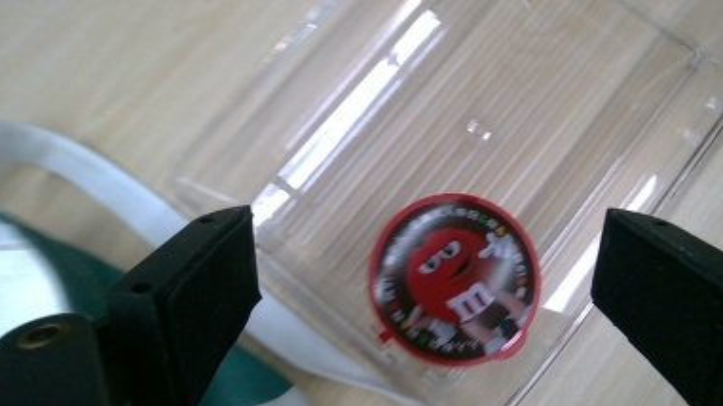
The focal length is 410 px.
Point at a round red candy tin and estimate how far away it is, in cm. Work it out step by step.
Location: (454, 279)
Opposite edges: (453, 194), (453, 365)
Span in pixels = 365 - 194 = 171 px
Actual span ≈ 6.4 cm
Depth = focal length × actual span / span in pixels = 410 × 6.4 / 171 = 15.3 cm
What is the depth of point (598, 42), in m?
0.251
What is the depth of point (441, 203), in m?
0.161
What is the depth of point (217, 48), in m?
0.253
